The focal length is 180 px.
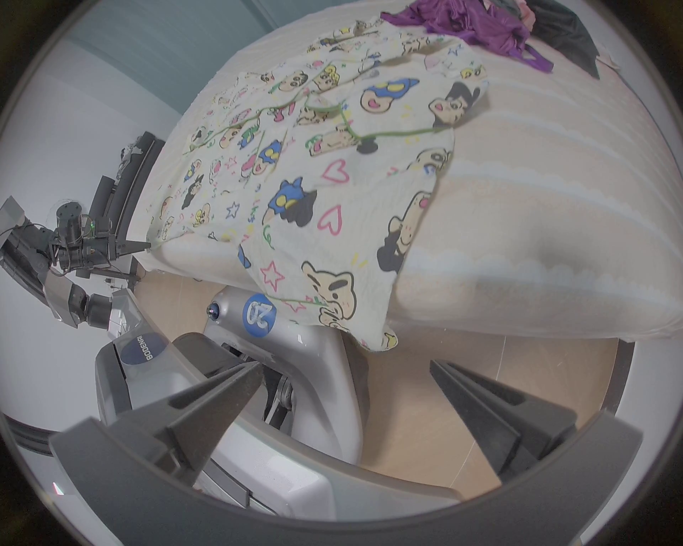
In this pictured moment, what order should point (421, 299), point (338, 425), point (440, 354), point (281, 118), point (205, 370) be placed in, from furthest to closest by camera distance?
point (440, 354), point (338, 425), point (205, 370), point (281, 118), point (421, 299)

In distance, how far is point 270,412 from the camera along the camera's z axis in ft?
1.165

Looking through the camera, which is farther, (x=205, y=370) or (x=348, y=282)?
(x=205, y=370)

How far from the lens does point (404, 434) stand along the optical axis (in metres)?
0.444

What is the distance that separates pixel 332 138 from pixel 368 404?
0.633 m

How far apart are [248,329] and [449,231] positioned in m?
0.403

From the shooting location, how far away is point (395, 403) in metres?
0.479

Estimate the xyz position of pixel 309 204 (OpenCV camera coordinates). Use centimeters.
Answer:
(-2.5, -5.6, 14.4)

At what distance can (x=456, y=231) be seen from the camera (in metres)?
0.110

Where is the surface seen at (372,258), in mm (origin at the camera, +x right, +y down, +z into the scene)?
(23, -10, 127)

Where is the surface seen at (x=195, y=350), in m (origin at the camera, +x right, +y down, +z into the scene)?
(-0.256, 0.136, 0.259)

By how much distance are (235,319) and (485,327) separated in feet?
1.482

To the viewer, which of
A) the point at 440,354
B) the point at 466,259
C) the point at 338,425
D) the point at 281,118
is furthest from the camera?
the point at 440,354

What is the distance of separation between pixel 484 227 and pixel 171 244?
442mm

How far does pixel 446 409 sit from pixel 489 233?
58.6 cm

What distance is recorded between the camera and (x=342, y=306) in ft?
0.422

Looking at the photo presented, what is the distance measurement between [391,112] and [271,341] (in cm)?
39.8

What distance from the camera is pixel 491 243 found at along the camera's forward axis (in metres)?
0.101

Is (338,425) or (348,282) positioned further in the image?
(338,425)

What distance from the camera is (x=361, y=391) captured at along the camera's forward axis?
0.493 m

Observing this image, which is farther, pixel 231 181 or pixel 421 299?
pixel 231 181

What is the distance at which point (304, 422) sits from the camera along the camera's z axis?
30.5 centimetres

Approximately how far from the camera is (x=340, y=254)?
135mm
